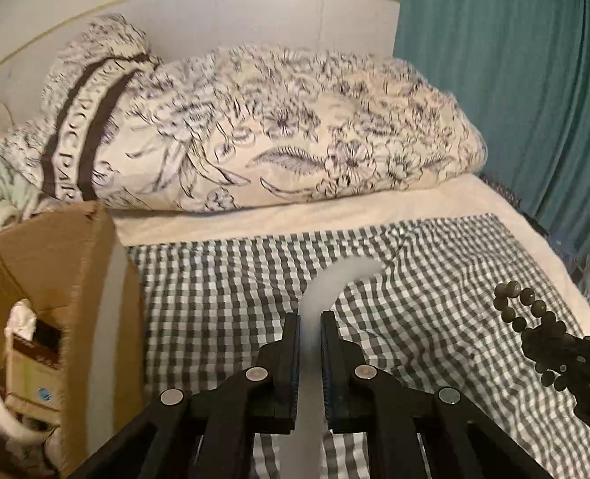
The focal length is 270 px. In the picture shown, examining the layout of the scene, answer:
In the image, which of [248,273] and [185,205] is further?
[185,205]

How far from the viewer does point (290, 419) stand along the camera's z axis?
62 mm

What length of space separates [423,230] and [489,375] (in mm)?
258

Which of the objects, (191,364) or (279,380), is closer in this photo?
(279,380)

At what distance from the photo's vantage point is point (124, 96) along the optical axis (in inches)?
14.46

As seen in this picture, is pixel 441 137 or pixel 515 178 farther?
pixel 515 178

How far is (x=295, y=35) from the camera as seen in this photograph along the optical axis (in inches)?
34.98

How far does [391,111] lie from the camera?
552 mm

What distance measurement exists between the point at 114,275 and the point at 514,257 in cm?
60.6

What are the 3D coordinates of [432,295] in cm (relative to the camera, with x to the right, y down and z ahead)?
(19.1, 7.7, 34.4)

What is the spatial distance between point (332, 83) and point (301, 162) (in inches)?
12.83

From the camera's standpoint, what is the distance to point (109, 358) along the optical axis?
16.2cm

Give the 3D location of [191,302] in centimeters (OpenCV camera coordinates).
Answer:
(-13.2, 7.9, 32.6)

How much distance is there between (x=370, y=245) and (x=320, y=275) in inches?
11.78

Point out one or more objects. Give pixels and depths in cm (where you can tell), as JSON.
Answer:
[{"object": "rolled floral duvet", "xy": [273, 133], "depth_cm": 43.6}, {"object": "checked cloth", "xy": [229, 285], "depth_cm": 34.9}, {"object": "teal curtain", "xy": [541, 80]}, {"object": "curved white translucent tube", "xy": [318, 298], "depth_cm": 13.3}, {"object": "open cardboard box", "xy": [51, 249]}, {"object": "bed", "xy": [452, 200], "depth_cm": 54.1}]

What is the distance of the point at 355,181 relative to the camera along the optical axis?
0.488m

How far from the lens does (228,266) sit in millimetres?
372

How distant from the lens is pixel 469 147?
58.9cm
